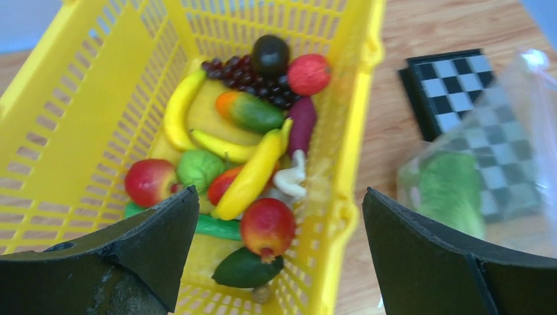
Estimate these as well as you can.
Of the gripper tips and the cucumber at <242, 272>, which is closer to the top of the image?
the gripper tips

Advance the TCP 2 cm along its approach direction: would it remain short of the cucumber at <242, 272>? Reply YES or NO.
YES

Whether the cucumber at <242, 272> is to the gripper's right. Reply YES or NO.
NO

